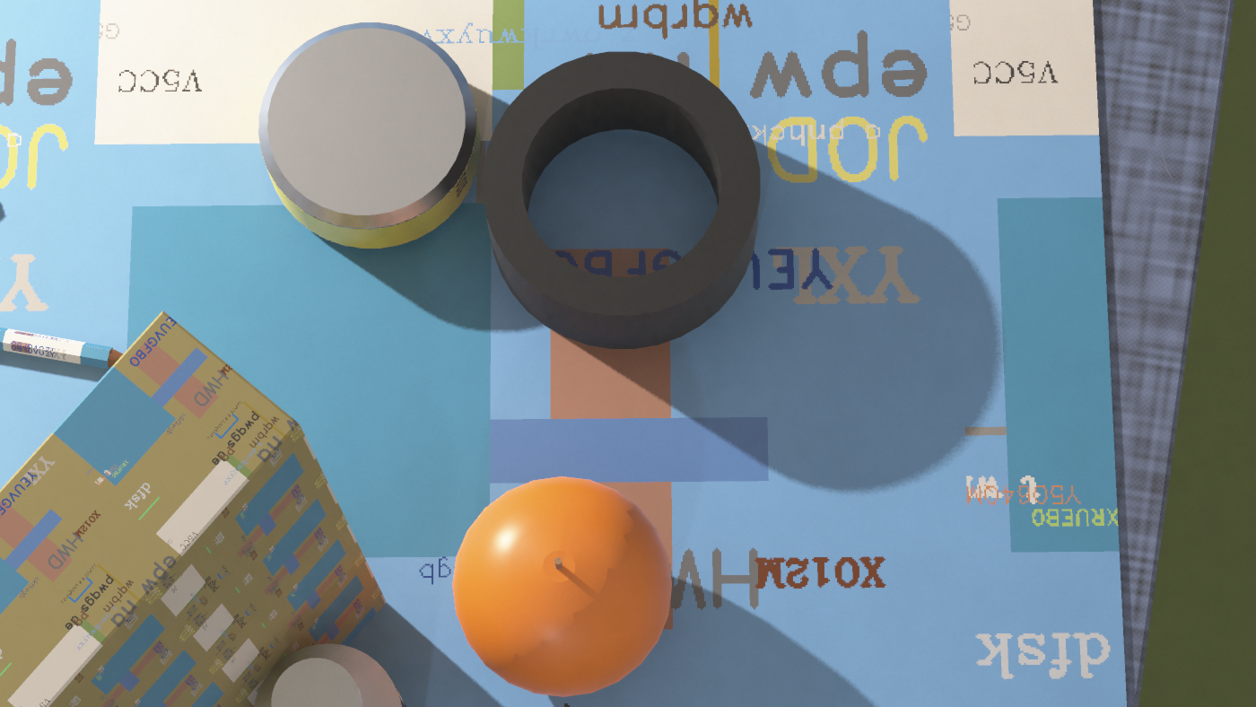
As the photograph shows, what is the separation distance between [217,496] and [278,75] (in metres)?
0.338

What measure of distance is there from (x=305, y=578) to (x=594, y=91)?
245 millimetres

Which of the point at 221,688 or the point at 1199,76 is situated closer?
the point at 221,688

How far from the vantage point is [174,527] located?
34.97 inches

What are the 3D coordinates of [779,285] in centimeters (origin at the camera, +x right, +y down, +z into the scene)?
(5.9, -2.7, 120.3)

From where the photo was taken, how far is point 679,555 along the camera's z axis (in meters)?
1.175

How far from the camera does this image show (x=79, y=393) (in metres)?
1.195

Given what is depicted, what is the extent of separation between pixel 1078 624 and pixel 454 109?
31.1 cm

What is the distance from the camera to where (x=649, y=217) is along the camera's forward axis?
1.211 m

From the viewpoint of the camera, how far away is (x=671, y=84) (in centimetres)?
117.5

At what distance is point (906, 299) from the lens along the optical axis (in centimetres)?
120.1

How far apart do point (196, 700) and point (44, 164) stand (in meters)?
0.290

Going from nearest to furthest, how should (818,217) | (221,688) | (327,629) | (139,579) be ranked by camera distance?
(139,579)
(221,688)
(327,629)
(818,217)

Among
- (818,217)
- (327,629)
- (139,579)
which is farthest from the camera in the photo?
(818,217)

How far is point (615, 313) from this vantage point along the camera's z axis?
1.151 metres

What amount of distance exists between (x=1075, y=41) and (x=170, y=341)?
469 mm

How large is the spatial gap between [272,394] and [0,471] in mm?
109

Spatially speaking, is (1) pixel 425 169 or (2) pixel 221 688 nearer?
(2) pixel 221 688

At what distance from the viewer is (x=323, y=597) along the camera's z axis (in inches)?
42.34

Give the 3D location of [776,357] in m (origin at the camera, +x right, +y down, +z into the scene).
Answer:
(0.058, 0.002, 1.195)

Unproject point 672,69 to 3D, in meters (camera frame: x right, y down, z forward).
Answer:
(0.017, -0.109, 1.176)

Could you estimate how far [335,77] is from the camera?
119.1 centimetres
